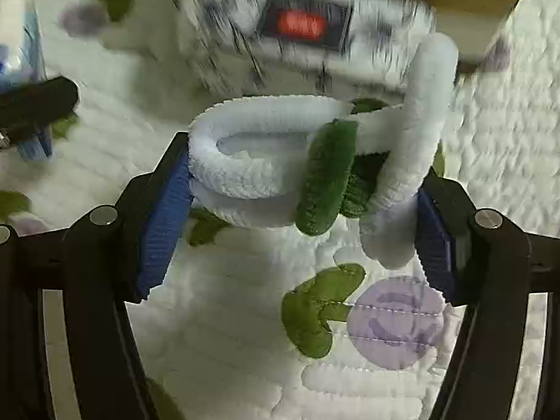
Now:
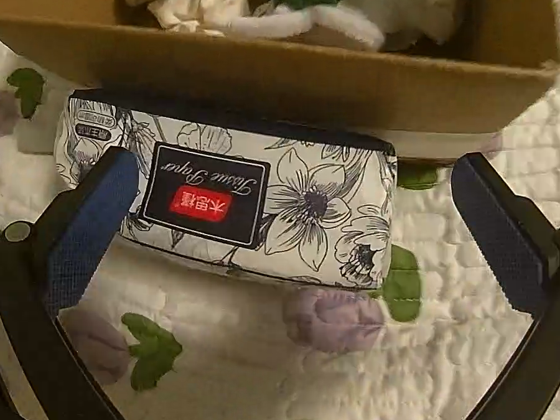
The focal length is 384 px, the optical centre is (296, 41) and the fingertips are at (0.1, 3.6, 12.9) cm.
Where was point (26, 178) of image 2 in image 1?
[110, 72]
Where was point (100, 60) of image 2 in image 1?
out of view
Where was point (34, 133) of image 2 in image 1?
[123, 32]
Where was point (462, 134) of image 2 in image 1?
[473, 16]
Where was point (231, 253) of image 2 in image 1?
[324, 60]
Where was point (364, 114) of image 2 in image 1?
out of view
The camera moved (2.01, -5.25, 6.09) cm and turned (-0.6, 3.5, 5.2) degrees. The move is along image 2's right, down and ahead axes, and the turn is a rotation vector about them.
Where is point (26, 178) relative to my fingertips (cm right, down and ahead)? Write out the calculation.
In image 1: (110, 72)
Lens distortion: too large to triangulate
Depth ≈ 18.0 cm
Right of the camera ≈ -16.4 cm
Down from the camera ≈ 8.3 cm
From the fingertips = (right, down, depth) - fingertips = (-16.4, 8.3, 18.0) - (0.1, 3.6, 12.9) = (-16.5, 4.7, 5.1) cm
Would closing now pinch that exact spot? no
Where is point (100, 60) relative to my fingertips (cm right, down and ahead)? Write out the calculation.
In image 1: out of view, so can't triangulate
Depth ≈ 11.9 cm
Right of the camera ≈ -6.7 cm
Down from the camera ≈ 0.6 cm
From the fingertips = (right, down, depth) - fingertips = (-6.7, 0.6, 11.9) - (0.1, 3.6, 12.9) = (-6.8, -3.0, -1.0) cm
Would closing now pinch that exact spot? no
